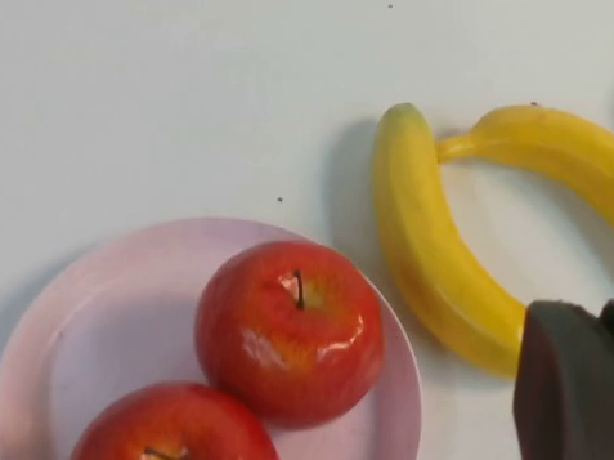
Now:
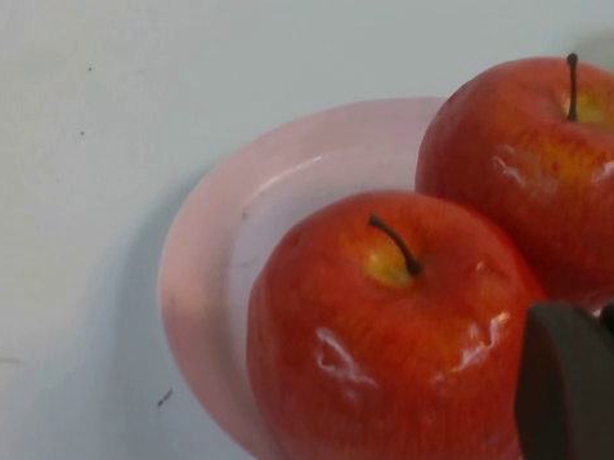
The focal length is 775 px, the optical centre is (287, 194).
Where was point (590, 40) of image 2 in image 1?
[350, 126]
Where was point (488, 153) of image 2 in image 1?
[239, 344]
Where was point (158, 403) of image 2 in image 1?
out of view
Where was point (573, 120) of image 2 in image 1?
[300, 309]
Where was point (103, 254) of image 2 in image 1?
out of view
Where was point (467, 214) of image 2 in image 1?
[221, 407]
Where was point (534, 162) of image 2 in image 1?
[270, 356]
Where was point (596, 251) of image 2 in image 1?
[313, 413]
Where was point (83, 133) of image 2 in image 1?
out of view
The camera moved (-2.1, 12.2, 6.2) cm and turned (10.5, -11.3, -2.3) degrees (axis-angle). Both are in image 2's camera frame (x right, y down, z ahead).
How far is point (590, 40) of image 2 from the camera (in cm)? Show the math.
Same point in image 1: (350, 126)
Lens distortion: small
Corrected for the turn = (350, 126) rotated by (-10.5, 11.3, 2.3) degrees = (509, 275)
Shift in y = 275 - 40 = 235 px
Pixels from centre = 275 - 194 = 81 px
Depth = (focal length * move down - pixels from centre * move ahead) / shift = (775 * 12.2 - 81 * 6.2) / 235 = (9455 - 502.2) / 235 = 8952.8 / 235 = 38.1 cm
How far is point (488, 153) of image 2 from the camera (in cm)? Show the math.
Same point in image 1: (239, 344)
Lens distortion: small
Corrected for the turn = (239, 344) rotated by (-10.5, 11.3, 2.3) degrees = (385, 501)
Shift in y = 501 - 153 = 348 px
Pixels from centre = 501 - 194 = 307 px
Depth = (focal length * move down - pixels from centre * move ahead) / shift = (775 * 12.2 - 307 * 6.2) / 348 = (9455 - 1903.4) / 348 = 7551.6 / 348 = 21.7 cm
